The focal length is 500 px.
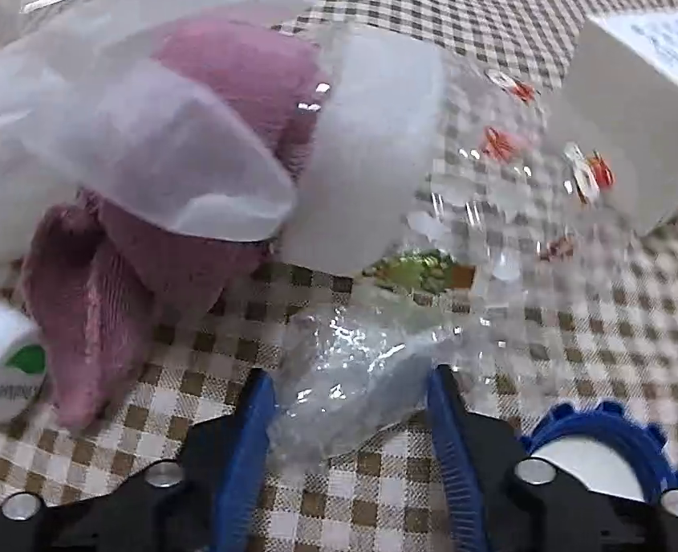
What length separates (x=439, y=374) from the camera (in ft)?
0.368

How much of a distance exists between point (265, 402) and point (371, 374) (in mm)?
28

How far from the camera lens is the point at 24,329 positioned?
0.367 ft

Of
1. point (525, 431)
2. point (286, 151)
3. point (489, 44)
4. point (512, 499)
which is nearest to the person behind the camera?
point (512, 499)

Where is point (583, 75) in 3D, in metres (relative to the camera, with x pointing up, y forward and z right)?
(0.080, 0.169, 0.099)

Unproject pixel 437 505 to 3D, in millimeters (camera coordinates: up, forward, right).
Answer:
(-57, 111, 24)

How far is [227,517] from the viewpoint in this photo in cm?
7.1

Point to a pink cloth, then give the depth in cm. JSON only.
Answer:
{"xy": [227, 84], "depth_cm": 9.5}

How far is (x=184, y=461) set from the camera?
0.082 metres

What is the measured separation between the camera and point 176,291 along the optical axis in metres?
0.120

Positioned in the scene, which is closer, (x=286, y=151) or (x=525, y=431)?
(x=286, y=151)

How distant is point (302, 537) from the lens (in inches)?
4.18

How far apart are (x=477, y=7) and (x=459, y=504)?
28.7cm

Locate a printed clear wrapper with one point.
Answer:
(532, 173)

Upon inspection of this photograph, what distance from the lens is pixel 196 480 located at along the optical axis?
0.251 ft

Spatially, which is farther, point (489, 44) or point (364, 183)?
point (489, 44)

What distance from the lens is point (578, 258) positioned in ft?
0.516

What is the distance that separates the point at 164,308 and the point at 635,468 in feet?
0.451

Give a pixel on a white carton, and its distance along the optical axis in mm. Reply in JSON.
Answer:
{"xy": [676, 108], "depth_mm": 139}
